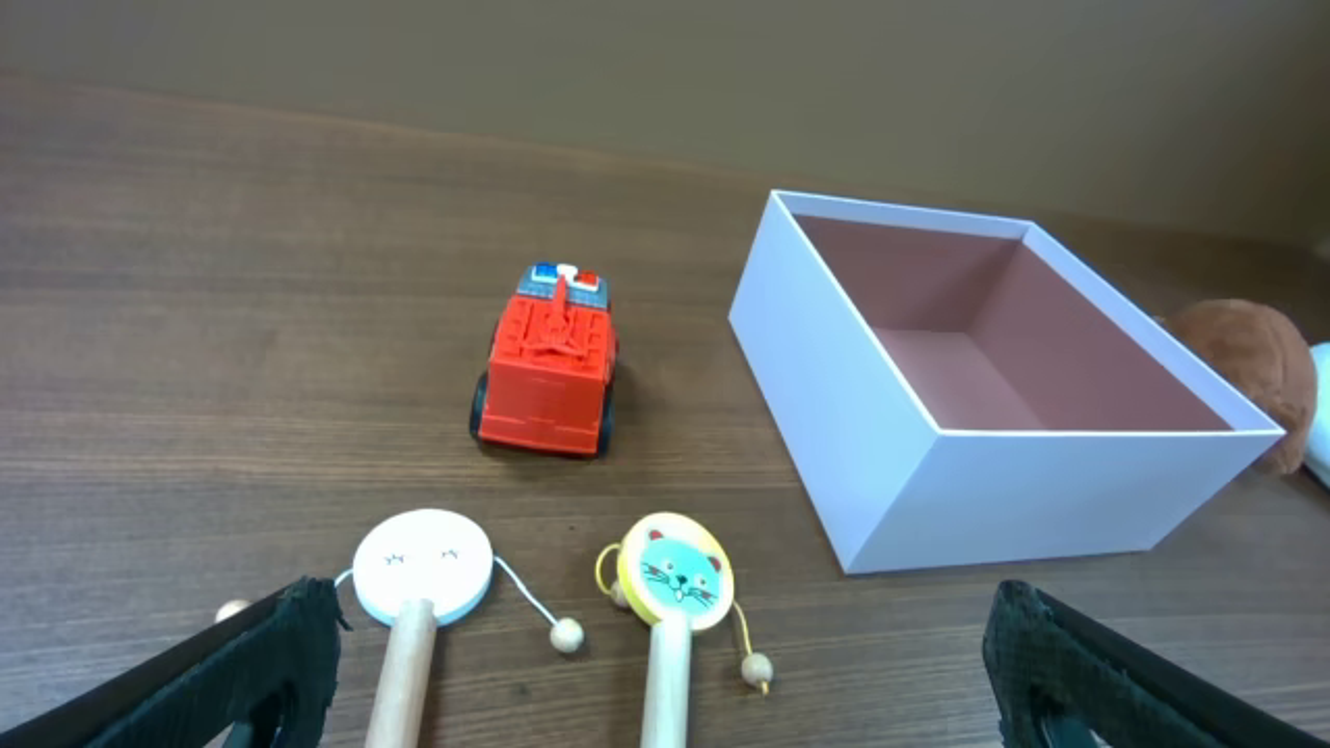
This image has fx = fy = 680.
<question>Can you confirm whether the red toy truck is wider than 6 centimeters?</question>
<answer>No</answer>
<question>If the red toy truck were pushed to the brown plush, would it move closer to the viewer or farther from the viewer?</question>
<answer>Farther</answer>
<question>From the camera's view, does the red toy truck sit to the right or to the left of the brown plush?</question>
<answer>Left</answer>
